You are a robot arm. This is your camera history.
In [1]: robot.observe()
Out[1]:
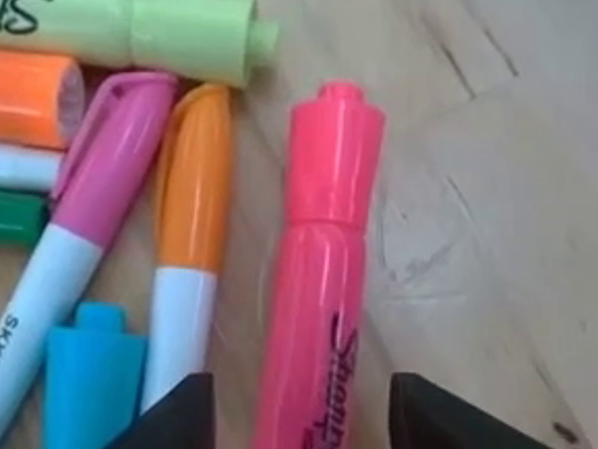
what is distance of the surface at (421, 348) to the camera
~13.6 centimetres.

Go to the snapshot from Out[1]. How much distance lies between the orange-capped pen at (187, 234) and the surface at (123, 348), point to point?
~2.5 centimetres.

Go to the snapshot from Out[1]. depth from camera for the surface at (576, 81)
~15.0 centimetres.

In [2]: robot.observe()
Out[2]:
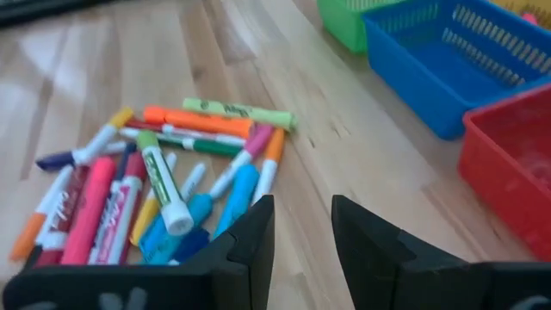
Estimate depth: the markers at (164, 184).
~21.4 centimetres.

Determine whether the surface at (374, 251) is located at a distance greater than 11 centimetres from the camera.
Nope.

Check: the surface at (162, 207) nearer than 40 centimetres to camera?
Yep.

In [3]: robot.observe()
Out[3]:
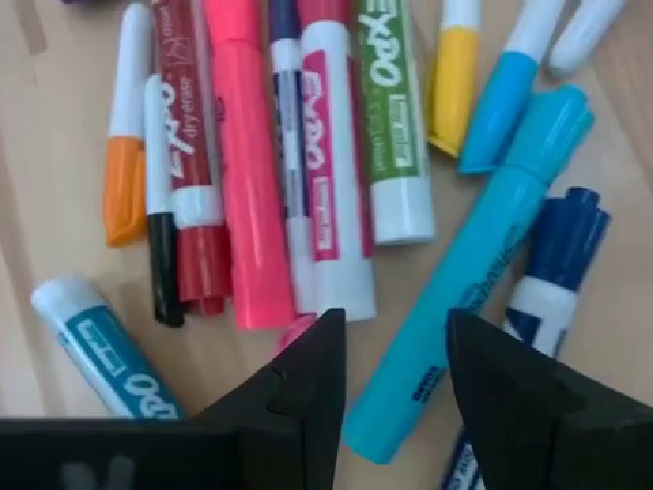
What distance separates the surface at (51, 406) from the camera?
~16.8 centimetres.

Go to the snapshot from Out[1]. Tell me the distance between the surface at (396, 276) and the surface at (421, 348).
~1.5 centimetres.

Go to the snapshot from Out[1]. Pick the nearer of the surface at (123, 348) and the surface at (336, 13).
The surface at (123, 348).

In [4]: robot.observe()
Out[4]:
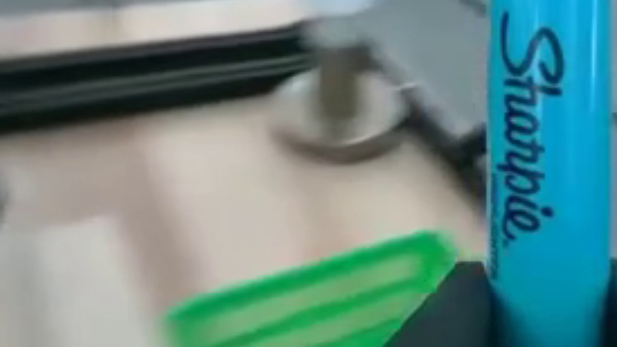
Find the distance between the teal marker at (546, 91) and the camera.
~8.5 centimetres.

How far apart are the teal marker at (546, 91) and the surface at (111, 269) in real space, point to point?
~40.0 centimetres.

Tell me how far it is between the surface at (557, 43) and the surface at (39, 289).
~40.6 centimetres.

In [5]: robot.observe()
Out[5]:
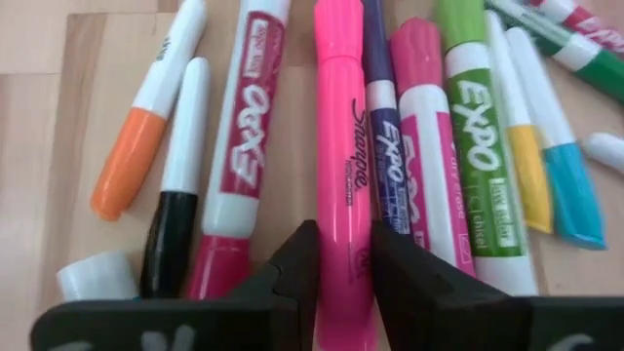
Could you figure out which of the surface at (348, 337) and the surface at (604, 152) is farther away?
The surface at (604, 152).

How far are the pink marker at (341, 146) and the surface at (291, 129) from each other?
~2.8 centimetres.

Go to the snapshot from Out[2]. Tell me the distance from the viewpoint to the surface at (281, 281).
~19.2 centimetres.

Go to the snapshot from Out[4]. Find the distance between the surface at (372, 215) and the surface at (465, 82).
~190.4 centimetres.

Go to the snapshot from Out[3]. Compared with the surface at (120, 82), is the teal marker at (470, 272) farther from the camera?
Nope.

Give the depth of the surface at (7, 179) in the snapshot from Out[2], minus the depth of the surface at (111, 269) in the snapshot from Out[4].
-18.1 centimetres.

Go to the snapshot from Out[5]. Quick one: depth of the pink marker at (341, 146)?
~9.9 centimetres.

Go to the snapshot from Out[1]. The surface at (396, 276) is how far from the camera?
~14.0 centimetres.

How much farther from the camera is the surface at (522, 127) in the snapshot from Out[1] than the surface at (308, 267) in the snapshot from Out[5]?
7.5 centimetres.

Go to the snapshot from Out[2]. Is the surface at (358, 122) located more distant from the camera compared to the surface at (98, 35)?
Nope.

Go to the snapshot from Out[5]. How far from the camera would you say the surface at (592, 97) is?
~12.9 centimetres.

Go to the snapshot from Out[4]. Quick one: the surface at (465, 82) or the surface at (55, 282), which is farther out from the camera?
The surface at (465, 82).

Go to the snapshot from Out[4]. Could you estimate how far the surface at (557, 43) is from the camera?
~8.4 centimetres.

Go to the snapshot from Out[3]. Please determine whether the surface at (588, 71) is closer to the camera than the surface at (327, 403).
Nope.

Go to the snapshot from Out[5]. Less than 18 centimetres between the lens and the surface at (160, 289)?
Yep.

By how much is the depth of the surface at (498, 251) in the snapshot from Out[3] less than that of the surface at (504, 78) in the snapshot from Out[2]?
14.8 centimetres.

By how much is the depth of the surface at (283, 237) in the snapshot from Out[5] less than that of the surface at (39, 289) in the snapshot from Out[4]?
33.2 centimetres.

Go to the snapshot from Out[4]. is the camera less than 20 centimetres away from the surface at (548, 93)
Yep.

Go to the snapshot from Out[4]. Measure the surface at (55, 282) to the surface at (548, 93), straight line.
~40.4 centimetres.

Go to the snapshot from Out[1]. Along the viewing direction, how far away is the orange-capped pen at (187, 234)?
~12.9 centimetres.

